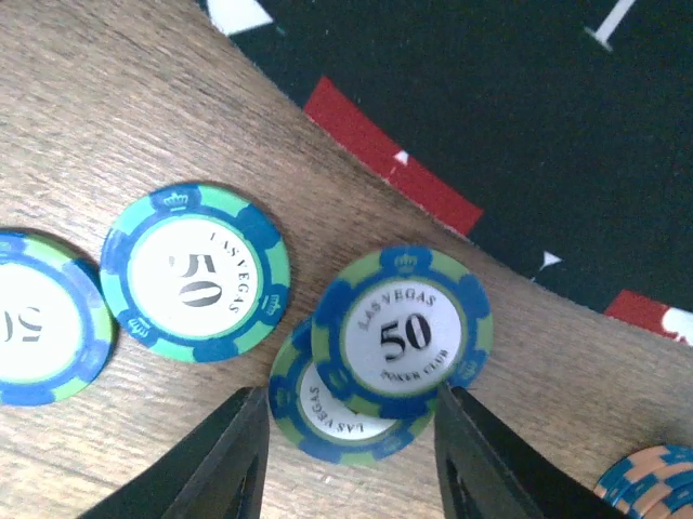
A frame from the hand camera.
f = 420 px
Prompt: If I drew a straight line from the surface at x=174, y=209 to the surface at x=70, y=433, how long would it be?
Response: 62 millimetres.

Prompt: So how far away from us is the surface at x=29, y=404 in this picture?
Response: 95 millimetres.

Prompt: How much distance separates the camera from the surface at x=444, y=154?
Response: 88 millimetres.

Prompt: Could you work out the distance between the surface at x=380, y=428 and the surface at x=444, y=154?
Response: 64 millimetres.

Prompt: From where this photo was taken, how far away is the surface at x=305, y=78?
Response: 82 millimetres.

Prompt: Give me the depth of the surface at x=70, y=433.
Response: 101 millimetres.

